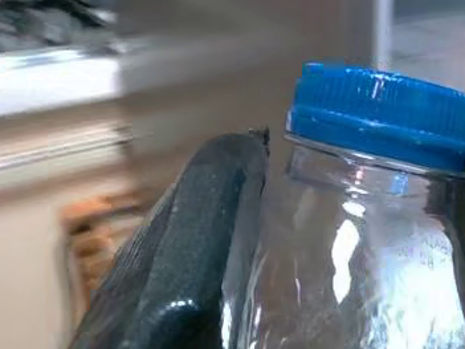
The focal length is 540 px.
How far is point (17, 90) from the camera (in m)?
0.640
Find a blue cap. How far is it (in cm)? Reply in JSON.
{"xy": [382, 113], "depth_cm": 8.4}
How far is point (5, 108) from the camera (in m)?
0.624
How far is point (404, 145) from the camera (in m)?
0.084
